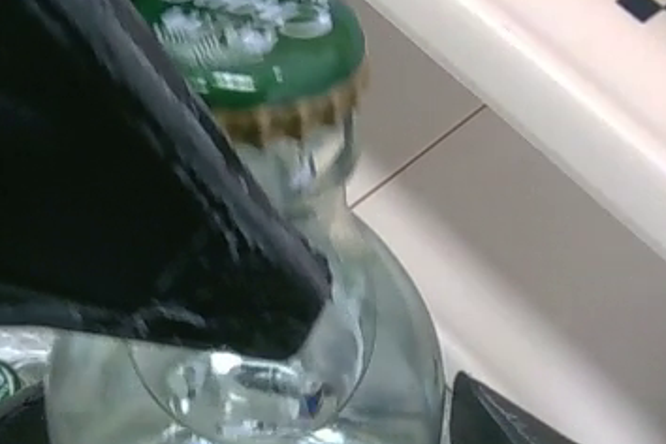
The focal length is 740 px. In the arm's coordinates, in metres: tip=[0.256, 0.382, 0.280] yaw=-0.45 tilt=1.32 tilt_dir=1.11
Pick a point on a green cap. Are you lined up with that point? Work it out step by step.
Green cap: at (264, 44)
Spot straight below the gripper: (258, 394)
Offset right in the image ≈ 0.001 m
Offset up in the image ≈ 0.005 m
Image right, in the arm's axes = (cos(yaw), sin(yaw)) = (cos(-0.45), sin(-0.45)) = (0.900, -0.435)
Image up, in the arm's axes = (-sin(yaw), cos(yaw)) = (0.435, 0.900)
Move = offset right · image right + offset up · image up = 0.001 · (0.900, -0.435) + 0.005 · (0.435, 0.900) = (0.003, 0.004) m
Target = tip + move = (0.256, 0.382) + (0.003, 0.004) = (0.259, 0.386) m
Distance to move = √(0.003² + 0.004²) = 0.005 m
Lined up (within 0.02 m)? 0.005 < 0.02, so yes
